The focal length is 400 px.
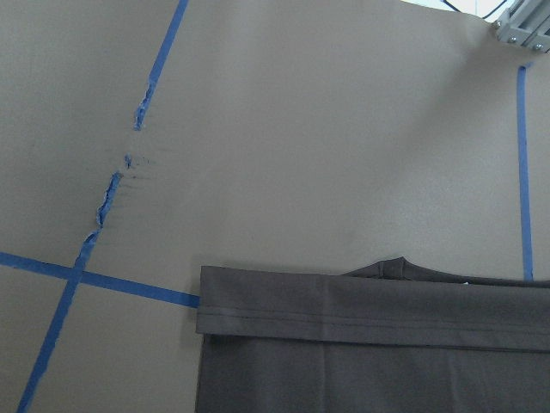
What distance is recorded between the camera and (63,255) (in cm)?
33.7

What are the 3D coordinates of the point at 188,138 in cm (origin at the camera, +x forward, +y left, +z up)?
(38.9, 8.4, 6.8)

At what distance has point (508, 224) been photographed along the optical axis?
396 millimetres

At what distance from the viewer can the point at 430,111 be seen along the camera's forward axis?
43.4 centimetres

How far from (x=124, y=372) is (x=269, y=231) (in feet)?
0.54

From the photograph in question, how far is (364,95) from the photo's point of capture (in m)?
0.43

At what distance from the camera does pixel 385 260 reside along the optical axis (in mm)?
369

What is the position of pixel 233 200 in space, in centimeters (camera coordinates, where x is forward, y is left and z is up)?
(37.2, 3.9, 0.8)

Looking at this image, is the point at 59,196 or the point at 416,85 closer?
the point at 59,196

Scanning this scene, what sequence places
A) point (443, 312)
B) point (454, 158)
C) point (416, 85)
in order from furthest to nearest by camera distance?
point (416, 85) > point (454, 158) > point (443, 312)

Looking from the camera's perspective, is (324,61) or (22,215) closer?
(22,215)

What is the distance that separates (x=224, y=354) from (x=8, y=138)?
27.8 cm

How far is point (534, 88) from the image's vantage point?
46.4 cm

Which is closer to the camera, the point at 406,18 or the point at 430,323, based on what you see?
the point at 430,323

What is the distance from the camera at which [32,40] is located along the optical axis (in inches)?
16.07

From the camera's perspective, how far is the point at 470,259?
378 mm

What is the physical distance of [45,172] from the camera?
360 millimetres

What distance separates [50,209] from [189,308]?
150 millimetres

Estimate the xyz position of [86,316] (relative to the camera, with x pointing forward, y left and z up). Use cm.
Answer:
(32.2, 15.3, -8.7)

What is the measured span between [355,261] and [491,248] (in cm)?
13.7

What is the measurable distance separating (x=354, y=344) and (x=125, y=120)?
0.29m

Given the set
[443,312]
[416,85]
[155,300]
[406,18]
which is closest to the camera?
[155,300]

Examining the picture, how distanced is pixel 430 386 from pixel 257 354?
0.15 metres
